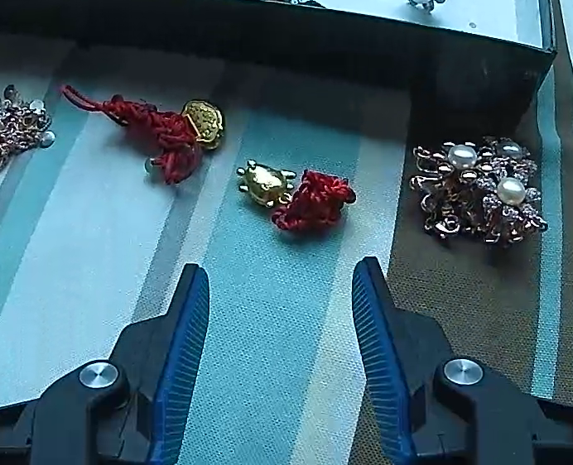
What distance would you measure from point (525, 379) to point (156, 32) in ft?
0.600

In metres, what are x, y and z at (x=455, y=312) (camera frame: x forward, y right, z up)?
(0.149, 0.051, -0.026)

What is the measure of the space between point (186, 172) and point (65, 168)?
0.051 m

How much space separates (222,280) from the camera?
0.520 ft

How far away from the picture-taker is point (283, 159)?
0.571ft

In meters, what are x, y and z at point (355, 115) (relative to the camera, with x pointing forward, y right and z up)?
(0.179, 0.025, 0.042)

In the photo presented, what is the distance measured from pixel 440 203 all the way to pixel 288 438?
8.6 centimetres

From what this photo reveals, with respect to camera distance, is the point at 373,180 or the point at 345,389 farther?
the point at 373,180

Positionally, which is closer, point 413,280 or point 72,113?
point 413,280

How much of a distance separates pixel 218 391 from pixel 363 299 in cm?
5.9

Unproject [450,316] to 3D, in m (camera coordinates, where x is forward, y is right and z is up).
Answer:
(0.148, 0.050, -0.027)

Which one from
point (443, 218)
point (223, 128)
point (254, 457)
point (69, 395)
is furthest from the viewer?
point (223, 128)

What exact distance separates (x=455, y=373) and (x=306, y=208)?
8.4cm

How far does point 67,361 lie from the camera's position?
150mm

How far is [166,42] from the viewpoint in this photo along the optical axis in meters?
0.191

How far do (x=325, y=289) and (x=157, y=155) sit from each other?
77 mm

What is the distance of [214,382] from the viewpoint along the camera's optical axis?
0.480 feet

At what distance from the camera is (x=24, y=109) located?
189 mm

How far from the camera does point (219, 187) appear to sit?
0.172 meters

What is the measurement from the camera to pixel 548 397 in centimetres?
13.5

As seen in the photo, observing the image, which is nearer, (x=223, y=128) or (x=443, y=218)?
(x=443, y=218)

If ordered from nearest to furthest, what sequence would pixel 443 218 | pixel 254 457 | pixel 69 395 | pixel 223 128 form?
1. pixel 69 395
2. pixel 254 457
3. pixel 443 218
4. pixel 223 128

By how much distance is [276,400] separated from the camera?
143 mm
